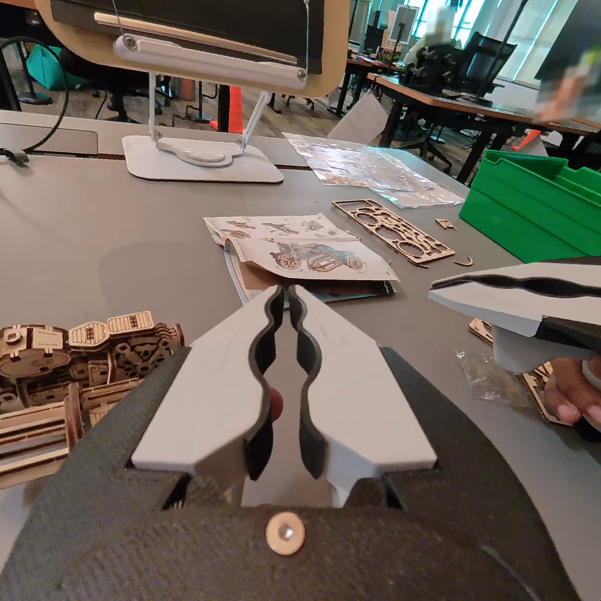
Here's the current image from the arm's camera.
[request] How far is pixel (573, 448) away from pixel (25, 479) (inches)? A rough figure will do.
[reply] Close to 13 inches.
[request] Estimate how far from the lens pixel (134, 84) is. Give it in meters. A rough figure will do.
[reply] Roughly 1.89 meters.
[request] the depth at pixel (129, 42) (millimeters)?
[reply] It's about 326 millimeters away.
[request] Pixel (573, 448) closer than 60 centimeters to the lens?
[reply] Yes.
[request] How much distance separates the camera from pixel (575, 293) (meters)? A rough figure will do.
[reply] Roughly 0.19 meters from the viewpoint.
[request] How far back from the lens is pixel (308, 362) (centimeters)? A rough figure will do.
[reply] Pixel (308, 362) sits about 10 centimeters away.
